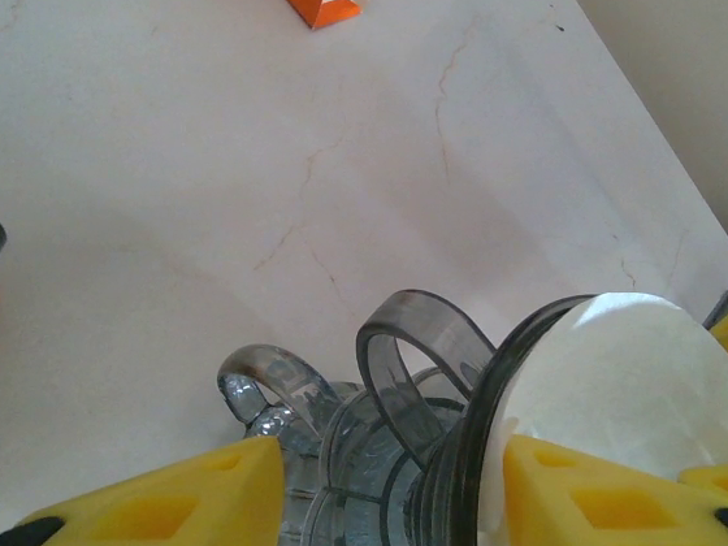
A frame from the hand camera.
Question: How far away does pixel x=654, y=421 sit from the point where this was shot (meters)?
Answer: Roughly 0.121 m.

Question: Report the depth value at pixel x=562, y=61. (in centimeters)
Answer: Its depth is about 48.8 cm.

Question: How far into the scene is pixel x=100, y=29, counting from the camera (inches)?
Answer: About 10.8 in.

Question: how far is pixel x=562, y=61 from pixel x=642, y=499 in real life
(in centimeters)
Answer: It comes to 50.7 cm.

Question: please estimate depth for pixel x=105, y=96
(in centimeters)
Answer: About 26.2 cm.

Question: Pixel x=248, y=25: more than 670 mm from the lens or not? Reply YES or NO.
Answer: NO

